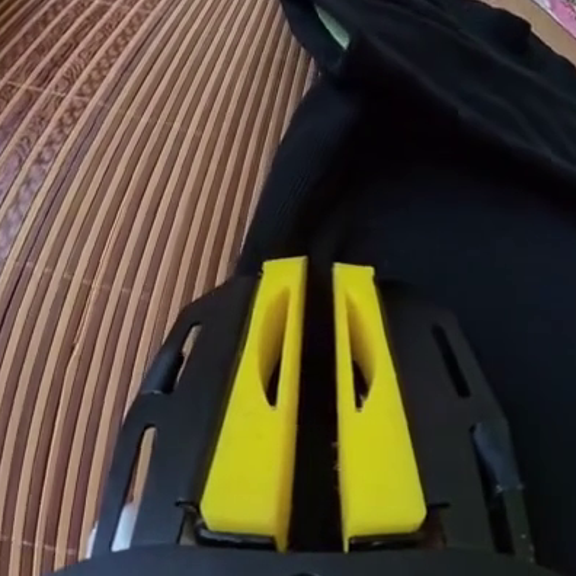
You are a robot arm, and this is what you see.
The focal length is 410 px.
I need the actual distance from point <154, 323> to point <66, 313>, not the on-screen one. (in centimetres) 4.2 cm
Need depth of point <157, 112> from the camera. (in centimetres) 23.4 cm
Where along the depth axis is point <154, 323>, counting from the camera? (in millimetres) 186 mm
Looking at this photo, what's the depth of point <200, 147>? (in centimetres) 23.3 cm
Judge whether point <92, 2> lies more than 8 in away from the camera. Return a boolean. True
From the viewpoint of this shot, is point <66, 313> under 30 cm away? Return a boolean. True
